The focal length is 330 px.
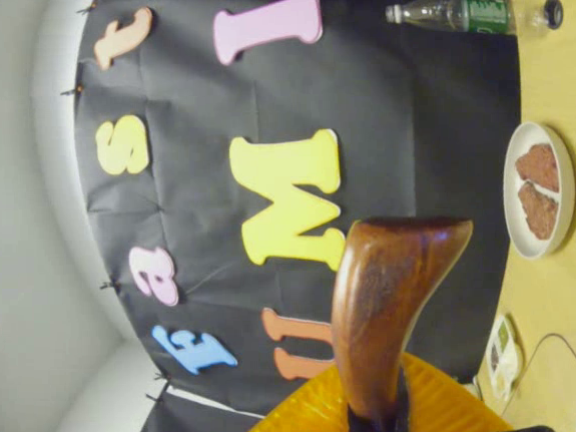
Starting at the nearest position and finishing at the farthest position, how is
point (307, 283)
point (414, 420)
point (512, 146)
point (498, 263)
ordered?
point (414, 420)
point (512, 146)
point (498, 263)
point (307, 283)

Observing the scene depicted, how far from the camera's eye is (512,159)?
1.417 feet

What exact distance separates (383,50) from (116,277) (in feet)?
3.88

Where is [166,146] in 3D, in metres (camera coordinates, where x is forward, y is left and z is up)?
(0.906, 0.375, 0.229)

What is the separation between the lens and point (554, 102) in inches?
12.56

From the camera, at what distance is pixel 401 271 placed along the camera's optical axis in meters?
0.08

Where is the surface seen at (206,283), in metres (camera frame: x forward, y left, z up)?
(0.927, 0.250, -0.220)

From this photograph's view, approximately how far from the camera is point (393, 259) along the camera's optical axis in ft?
0.26

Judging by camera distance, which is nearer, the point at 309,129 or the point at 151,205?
the point at 309,129

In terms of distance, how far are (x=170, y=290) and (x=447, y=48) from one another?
1.07 metres

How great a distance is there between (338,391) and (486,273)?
0.66 meters

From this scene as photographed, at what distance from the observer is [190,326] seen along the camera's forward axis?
3.187 feet

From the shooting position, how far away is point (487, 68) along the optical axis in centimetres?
48.7

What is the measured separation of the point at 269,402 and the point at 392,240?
1058 mm

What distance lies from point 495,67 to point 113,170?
3.917 feet

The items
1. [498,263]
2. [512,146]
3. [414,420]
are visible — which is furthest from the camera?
[498,263]

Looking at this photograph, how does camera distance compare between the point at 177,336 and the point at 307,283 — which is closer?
the point at 307,283

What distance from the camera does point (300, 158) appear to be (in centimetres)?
74.0

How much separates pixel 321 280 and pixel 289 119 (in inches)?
17.61

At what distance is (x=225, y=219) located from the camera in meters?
0.89

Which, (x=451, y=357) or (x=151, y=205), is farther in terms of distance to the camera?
(x=151, y=205)

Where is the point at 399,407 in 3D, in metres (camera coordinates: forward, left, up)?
(0.085, -0.032, -0.073)

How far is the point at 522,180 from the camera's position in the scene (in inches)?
16.48
